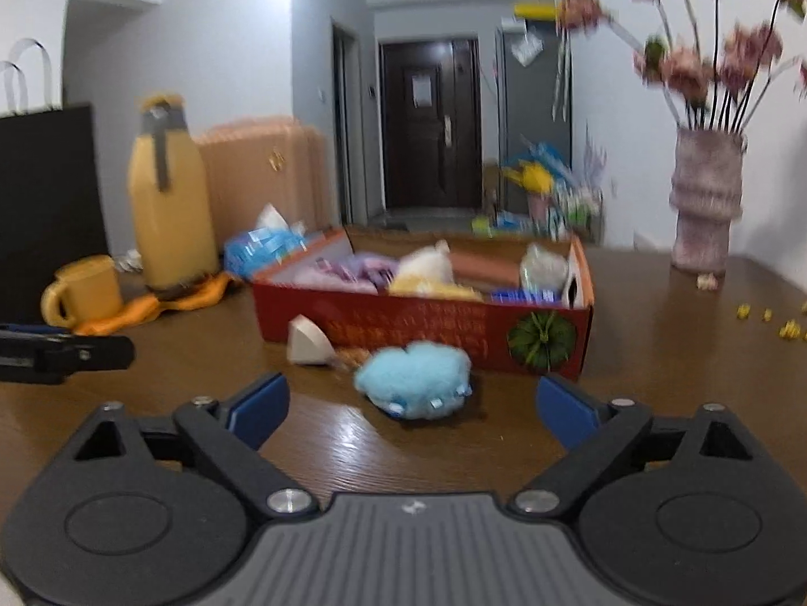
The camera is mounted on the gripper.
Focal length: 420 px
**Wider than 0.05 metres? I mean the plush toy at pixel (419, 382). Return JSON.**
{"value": true}

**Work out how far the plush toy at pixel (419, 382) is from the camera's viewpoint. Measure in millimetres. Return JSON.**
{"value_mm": 297}

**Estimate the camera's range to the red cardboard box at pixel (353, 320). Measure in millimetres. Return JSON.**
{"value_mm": 383}

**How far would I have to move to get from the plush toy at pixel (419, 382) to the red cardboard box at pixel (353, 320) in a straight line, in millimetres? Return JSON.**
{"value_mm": 111}

